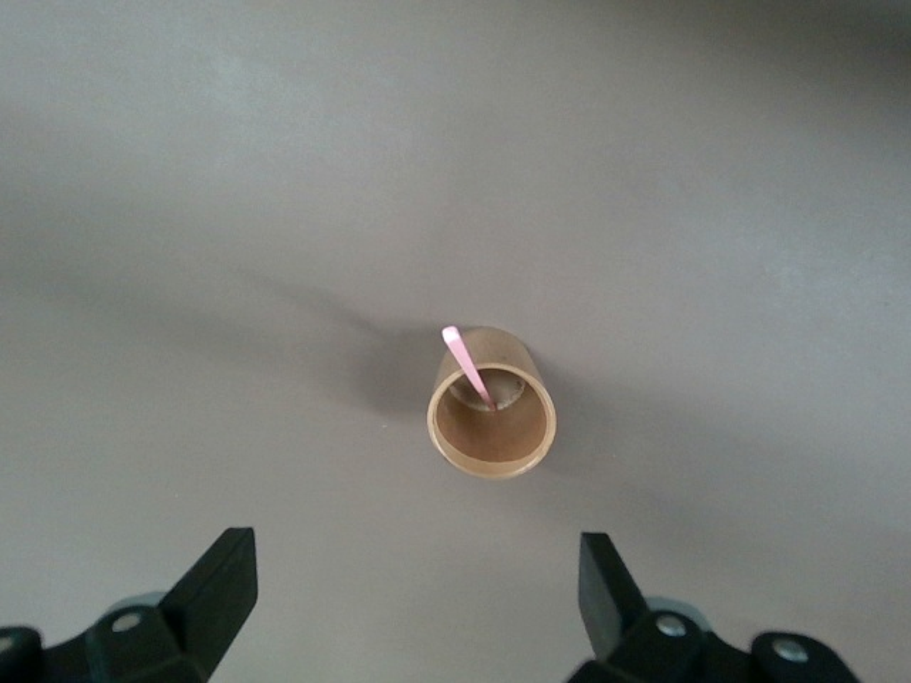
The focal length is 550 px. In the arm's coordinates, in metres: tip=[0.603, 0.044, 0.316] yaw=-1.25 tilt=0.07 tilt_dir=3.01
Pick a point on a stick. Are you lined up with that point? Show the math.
Stick: at (467, 364)
Spot straight below the gripper: (448, 383)
Error right in the picture ≈ 0.014 m
Error up in the picture ≈ 0.019 m
Picture right, in the arm's axes = (cos(yaw), sin(yaw)) = (cos(-1.25), sin(-1.25)) = (0.315, -0.949)
Picture up, in the arm's axes = (-sin(yaw), cos(yaw)) = (0.949, 0.315)
Move = error right × picture right + error up × picture up = 0.014 × (0.315, -0.949) + 0.019 × (0.949, 0.315) = (0.022, -0.007) m
New position = tip + move = (0.603, 0.044) + (0.022, -0.007) = (0.625, 0.037) m
Distance to move = √(0.022² + (-0.007)²) = 0.023 m
Lined up (within 0.02 m)? 0.023 ≥ 0.02, so no
